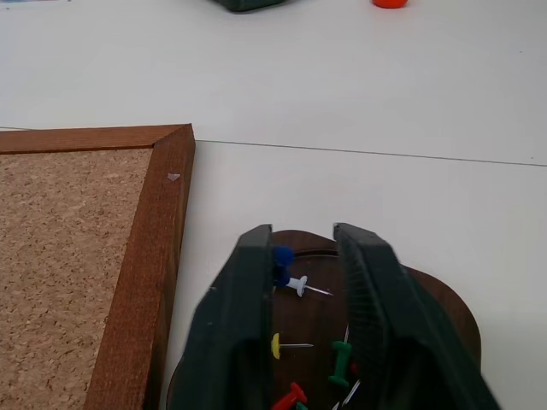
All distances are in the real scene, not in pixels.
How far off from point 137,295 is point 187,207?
0.056 m

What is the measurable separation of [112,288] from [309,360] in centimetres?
8.0

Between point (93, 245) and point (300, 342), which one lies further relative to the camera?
point (93, 245)

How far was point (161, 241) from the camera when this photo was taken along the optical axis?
144 mm

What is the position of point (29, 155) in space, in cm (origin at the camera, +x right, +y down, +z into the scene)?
(-13.3, -2.8, 18.6)

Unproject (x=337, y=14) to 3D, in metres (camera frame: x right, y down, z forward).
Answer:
(0.072, -0.200, 0.353)

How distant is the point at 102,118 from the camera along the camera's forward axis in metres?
0.225

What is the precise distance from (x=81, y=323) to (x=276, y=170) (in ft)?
0.392

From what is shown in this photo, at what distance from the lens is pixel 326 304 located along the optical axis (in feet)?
0.429

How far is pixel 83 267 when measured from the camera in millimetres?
138

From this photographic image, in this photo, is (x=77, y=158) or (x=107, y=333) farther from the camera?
(x=77, y=158)

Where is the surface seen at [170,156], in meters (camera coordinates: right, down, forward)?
(-0.053, -0.026, 0.180)

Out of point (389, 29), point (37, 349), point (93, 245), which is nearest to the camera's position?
point (37, 349)

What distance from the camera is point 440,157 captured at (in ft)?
0.664

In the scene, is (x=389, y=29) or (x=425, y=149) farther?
(x=389, y=29)

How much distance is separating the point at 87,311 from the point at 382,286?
0.111 metres

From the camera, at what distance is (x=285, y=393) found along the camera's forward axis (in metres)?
0.112

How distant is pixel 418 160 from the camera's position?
20.0 centimetres

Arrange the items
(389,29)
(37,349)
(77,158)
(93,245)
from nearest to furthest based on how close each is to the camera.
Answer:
(37,349), (93,245), (77,158), (389,29)

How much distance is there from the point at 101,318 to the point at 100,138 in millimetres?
109

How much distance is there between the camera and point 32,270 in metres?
0.137

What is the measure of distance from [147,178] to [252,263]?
112mm

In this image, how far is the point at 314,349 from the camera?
0.121 m
